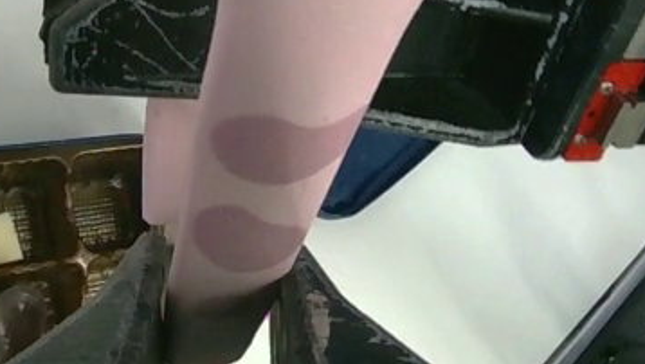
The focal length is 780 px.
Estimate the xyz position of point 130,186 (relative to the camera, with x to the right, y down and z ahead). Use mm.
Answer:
(-90, 2, 357)

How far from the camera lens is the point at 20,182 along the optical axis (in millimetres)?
310

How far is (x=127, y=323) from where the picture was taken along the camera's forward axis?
0.098 m

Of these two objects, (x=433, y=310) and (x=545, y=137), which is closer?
(x=545, y=137)

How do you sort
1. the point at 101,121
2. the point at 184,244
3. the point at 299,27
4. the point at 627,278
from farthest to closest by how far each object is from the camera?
1. the point at 627,278
2. the point at 101,121
3. the point at 184,244
4. the point at 299,27

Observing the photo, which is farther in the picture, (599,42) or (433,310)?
(433,310)

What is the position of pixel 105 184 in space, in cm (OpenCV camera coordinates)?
(-10.0, 0.1, 34.8)

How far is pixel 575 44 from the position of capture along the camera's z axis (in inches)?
4.86

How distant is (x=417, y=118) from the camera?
0.443 feet

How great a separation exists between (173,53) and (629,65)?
70mm

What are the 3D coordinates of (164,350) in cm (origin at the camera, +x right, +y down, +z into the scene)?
(-1.9, 2.0, 9.0)

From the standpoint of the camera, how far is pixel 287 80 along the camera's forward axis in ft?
0.301

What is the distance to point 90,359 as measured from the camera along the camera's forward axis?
0.086 metres

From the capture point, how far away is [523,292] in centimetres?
49.6

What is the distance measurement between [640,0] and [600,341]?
43.3 cm

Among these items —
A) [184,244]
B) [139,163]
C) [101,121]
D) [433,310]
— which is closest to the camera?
[184,244]

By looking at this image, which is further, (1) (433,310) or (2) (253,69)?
(1) (433,310)

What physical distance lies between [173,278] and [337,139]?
1.39 inches

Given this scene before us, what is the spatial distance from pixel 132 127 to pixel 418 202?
0.580ft

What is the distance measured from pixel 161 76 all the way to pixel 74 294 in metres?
0.215

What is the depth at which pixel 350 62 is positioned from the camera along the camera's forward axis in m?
0.092

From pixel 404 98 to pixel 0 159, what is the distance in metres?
0.211

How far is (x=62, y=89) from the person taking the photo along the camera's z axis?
0.122 metres
